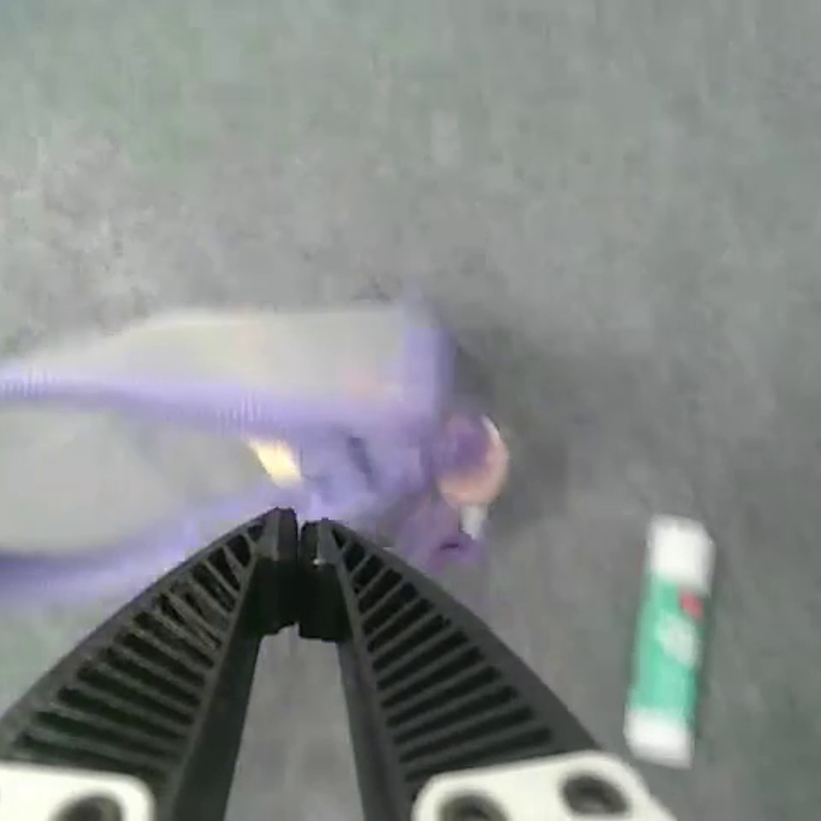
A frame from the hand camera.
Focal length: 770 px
Okay, and how long is the green-and-white stick? 8.9cm
